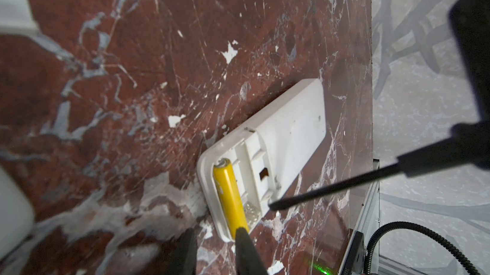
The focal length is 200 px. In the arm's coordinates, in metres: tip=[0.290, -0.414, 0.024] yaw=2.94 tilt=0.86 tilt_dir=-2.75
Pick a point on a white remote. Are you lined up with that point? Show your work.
White remote: at (293, 124)
Going straight down, the gripper lands at: (198, 231)
Error right in the picture ≈ 0.063 m
Error up in the picture ≈ 0.051 m
Picture right, in the arm's axes = (cos(yaw), sin(yaw)) = (cos(2.94), sin(2.94)) = (-0.980, 0.200)
Picture up, in the arm's axes = (-sin(yaw), cos(yaw)) = (-0.200, -0.980)
Move = error right × picture right + error up × picture up = 0.063 × (-0.980, 0.200) + 0.051 × (-0.200, -0.980) = (-0.072, -0.037) m
Goal = tip + move = (0.290, -0.414) + (-0.072, -0.037) = (0.218, -0.451) m
Length of the move = √((-0.072)² + (-0.037)²) = 0.081 m
Lined up (within 0.02 m)? 0.081 ≥ 0.02, so no
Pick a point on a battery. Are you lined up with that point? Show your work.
Battery: at (229, 192)
Going straight down, the gripper lands at: (198, 231)
Error right in the picture ≈ 0.005 m
Error up in the picture ≈ 0.022 m
Picture right, in the arm's axes = (cos(yaw), sin(yaw)) = (cos(2.94), sin(2.94)) = (-0.980, 0.200)
Picture up, in the arm's axes = (-sin(yaw), cos(yaw)) = (-0.200, -0.980)
Move = error right × picture right + error up × picture up = 0.005 × (-0.980, 0.200) + 0.022 × (-0.200, -0.980) = (-0.009, -0.021) m
Goal = tip + move = (0.290, -0.414) + (-0.009, -0.021) = (0.281, -0.435) m
Length of the move = √((-0.009)² + (-0.021)²) = 0.023 m
Lined up (within 0.02 m)? 0.023 ≥ 0.02, so no
